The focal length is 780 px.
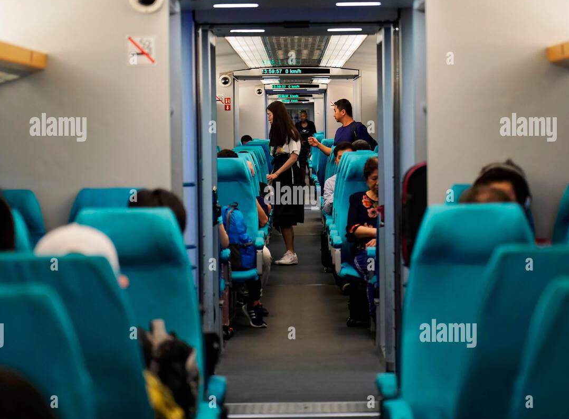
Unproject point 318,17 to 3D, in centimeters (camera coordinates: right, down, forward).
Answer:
(22, -126, 515)

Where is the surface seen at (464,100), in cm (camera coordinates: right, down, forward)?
(101, -61, 440)

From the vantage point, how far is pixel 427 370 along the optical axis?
109 inches

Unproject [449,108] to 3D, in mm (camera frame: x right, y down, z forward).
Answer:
(931, -572, 4398)

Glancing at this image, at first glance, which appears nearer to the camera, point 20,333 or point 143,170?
point 20,333

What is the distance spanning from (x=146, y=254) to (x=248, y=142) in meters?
10.5

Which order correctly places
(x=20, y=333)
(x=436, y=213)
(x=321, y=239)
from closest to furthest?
(x=20, y=333) → (x=436, y=213) → (x=321, y=239)

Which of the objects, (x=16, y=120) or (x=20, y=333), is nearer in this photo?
(x=20, y=333)

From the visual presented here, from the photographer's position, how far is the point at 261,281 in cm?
708

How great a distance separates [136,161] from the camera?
4.56 meters

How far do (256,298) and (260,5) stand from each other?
9.82 feet

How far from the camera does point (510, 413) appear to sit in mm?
1922

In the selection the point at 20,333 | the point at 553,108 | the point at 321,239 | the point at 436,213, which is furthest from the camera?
the point at 321,239

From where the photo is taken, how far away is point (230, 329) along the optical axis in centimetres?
649

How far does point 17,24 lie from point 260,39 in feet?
19.2

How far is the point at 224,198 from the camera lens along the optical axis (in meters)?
7.29

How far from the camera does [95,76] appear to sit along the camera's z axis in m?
4.56

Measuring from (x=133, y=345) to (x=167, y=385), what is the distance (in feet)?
1.35

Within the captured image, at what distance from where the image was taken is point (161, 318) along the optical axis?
2833mm

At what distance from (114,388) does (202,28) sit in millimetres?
3704

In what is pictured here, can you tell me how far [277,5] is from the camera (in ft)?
15.8

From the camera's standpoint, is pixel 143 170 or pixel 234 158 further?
pixel 234 158

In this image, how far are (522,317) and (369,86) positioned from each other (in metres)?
12.4
